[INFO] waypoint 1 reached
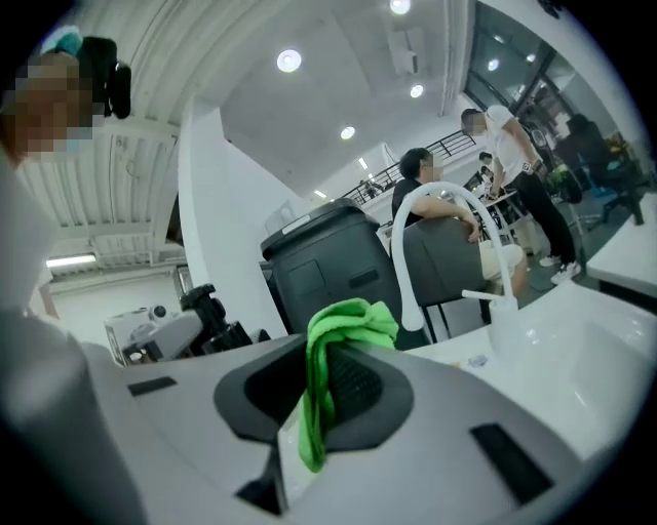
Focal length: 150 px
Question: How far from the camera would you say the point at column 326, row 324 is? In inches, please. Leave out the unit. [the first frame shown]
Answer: 3.7

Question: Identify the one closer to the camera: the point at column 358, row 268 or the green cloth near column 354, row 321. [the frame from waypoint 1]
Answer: green cloth near column 354, row 321

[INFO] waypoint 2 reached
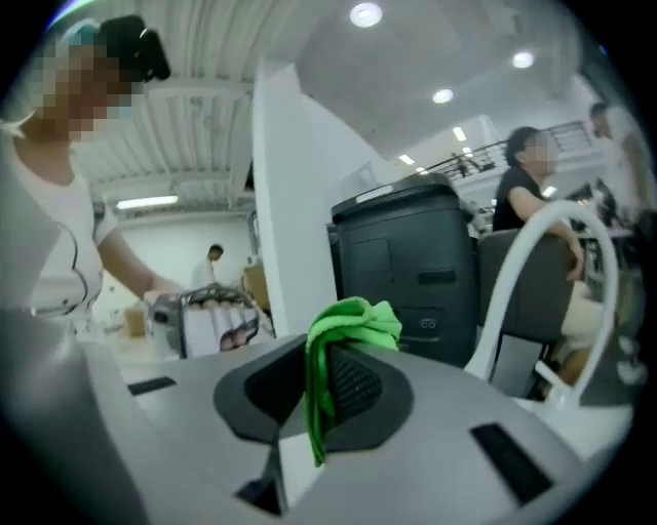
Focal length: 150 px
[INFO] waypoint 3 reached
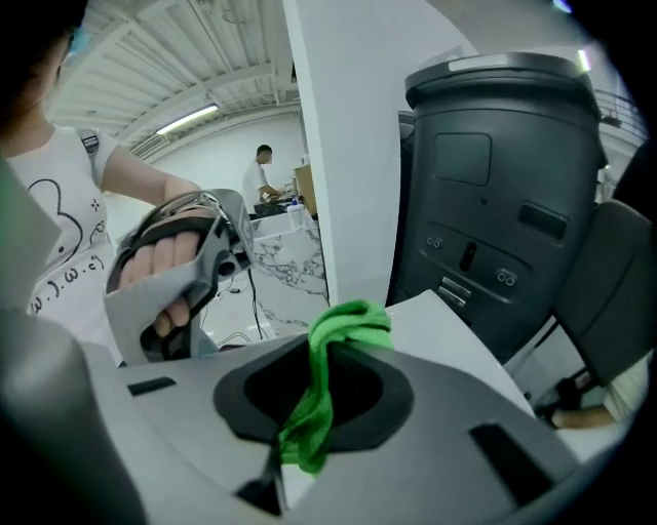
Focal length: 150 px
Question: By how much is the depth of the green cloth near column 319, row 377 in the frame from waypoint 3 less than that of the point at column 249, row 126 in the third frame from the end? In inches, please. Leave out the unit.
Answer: 118.6

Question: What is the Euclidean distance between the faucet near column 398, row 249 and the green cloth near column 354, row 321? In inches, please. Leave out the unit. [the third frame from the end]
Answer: 5.4

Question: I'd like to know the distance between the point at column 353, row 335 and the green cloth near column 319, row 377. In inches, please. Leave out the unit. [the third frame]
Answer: 1.5

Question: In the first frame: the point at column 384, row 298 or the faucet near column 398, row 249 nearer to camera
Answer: faucet near column 398, row 249

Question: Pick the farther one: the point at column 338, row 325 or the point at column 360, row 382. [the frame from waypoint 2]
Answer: point at column 338, row 325

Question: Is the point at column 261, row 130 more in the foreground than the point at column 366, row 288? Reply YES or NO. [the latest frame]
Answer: NO

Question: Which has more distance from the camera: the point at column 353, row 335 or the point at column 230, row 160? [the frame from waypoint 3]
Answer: point at column 230, row 160

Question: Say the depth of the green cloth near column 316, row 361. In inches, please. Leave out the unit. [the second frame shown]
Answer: 3.7

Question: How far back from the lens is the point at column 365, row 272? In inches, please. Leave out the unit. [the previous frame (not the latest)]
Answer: 23.3

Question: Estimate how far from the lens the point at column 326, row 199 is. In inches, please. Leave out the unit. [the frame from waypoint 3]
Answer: 16.3

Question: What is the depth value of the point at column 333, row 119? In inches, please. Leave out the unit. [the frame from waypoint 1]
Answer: 139.5

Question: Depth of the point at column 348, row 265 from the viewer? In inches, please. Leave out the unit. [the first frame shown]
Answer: 23.5

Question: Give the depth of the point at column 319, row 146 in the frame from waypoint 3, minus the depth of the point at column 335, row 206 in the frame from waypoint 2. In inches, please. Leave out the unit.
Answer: -9.9

